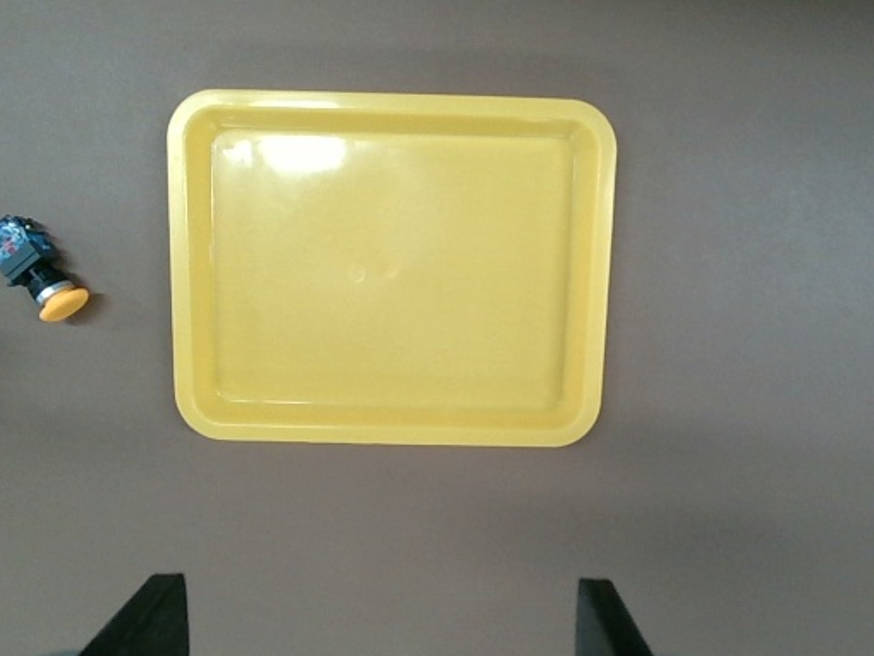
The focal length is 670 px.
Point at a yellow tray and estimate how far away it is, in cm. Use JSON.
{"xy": [188, 280], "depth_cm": 50.6}
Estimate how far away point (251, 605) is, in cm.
57.3
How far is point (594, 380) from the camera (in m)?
0.520
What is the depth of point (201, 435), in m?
0.550
